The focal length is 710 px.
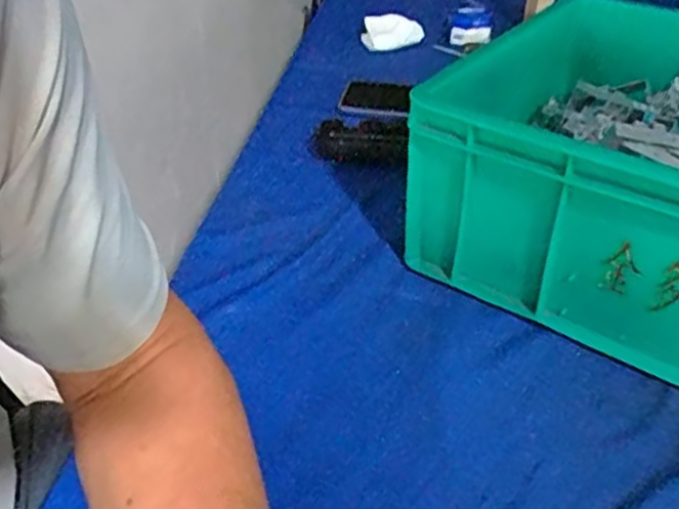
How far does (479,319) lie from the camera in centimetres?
51.9

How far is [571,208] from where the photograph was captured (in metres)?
0.44

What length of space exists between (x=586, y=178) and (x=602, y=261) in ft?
0.20

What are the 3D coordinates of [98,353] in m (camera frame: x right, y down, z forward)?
(-0.115, 0.047, 0.341)

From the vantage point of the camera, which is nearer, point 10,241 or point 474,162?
point 10,241

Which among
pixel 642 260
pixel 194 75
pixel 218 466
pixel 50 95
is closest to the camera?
pixel 50 95

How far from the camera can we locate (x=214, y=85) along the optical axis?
4.461ft

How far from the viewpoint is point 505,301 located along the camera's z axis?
514 mm

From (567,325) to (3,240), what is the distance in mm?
364

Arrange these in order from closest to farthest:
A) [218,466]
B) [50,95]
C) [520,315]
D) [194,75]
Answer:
[50,95] → [218,466] → [520,315] → [194,75]

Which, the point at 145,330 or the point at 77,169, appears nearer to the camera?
the point at 77,169

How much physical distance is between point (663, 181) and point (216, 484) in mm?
286

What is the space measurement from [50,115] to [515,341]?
354 millimetres

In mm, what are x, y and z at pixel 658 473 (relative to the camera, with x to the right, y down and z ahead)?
(185, 127, 414)

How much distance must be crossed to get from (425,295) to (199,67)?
92.9 cm

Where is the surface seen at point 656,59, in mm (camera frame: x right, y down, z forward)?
(280, -172, 629)

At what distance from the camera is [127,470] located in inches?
13.51

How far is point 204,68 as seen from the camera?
4.382 ft

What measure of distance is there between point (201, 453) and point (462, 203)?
9.82 inches

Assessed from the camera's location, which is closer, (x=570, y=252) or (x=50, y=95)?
(x=50, y=95)

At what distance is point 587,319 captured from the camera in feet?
1.57

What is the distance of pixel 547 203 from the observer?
45.2 centimetres

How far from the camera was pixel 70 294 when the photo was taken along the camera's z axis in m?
0.30
